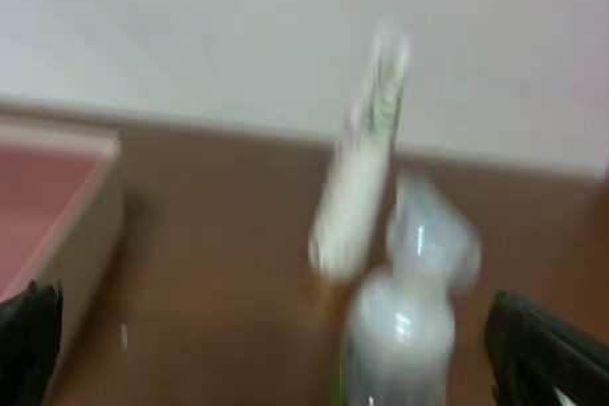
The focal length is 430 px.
1. I need to line up with the bottle at (401, 325). How far sideways? (in millimeters)
right by 51
2. From the tips of the fingers, how far forward along the approach axis is the bottle at (401, 325)? (in millimeters) Digits only.
56
3. For the tool to point directly at the bottle at (401, 325), does it move up or down in the camera picture?
down
